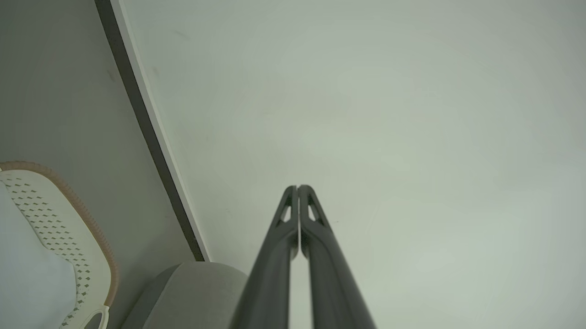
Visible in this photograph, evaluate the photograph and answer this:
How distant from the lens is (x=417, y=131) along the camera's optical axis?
62.7 cm

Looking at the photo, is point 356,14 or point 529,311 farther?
point 529,311

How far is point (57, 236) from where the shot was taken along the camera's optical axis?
367 mm

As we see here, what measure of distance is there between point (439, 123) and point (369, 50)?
0.927ft

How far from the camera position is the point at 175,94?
60.7 cm

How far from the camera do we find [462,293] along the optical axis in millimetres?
1019

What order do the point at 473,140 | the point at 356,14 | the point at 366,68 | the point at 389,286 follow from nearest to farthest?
the point at 356,14, the point at 366,68, the point at 473,140, the point at 389,286

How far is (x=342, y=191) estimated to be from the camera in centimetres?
74.9

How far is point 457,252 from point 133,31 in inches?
51.02

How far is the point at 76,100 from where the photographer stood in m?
0.468

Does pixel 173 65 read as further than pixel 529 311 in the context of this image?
No

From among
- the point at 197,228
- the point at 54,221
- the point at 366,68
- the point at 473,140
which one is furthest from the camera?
the point at 197,228

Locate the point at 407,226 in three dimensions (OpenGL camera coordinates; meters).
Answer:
(0.418, -0.191, -0.818)

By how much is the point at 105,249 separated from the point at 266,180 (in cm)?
44.9

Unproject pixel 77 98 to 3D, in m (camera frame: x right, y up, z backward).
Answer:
(-0.481, 0.170, -0.470)

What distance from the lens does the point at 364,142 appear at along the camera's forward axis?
65.5cm

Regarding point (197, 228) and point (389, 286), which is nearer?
point (197, 228)

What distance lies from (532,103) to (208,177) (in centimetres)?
95.9

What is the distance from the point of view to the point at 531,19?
1.518 ft

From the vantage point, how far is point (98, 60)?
51.8 cm

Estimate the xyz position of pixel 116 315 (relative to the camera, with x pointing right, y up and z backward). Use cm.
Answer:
(-47.4, -37.8, -56.9)

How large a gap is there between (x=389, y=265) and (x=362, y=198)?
0.390m

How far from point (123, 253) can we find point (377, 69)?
2.739ft
